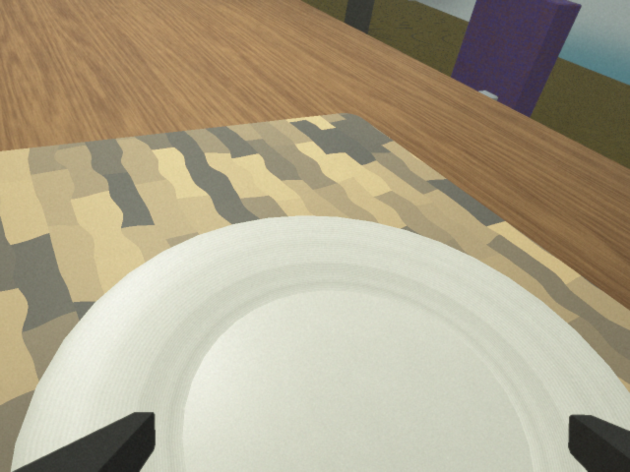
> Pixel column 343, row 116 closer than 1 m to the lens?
Yes
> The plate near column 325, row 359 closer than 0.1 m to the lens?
No
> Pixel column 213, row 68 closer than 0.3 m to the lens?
No
